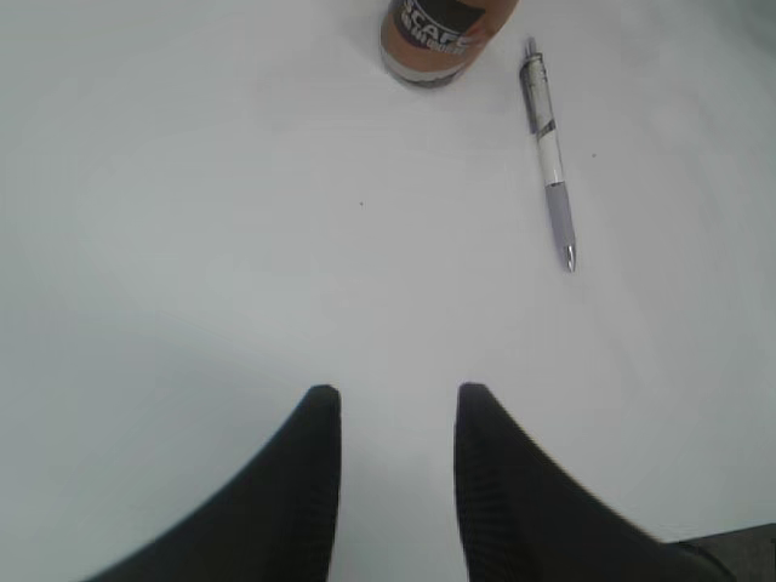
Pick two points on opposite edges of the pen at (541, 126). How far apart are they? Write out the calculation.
Physical size ≈ 14.6 cm
Opposite edges: (527, 42), (567, 268)
Size in the image = sqrt((567 - 527)^2 + (268 - 42)^2) = 230 px
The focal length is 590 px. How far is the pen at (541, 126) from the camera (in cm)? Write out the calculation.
Distance = focal length * physical size / size in the image = 590 * 14.6 / 230 = 37.5 cm
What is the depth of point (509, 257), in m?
0.361
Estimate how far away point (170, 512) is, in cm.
30.0
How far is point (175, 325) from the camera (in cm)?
31.2
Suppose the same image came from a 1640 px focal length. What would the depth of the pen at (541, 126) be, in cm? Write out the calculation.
Distance = focal length * physical size / size in the image = 1640 * 14.6 / 230 = 104.1 cm
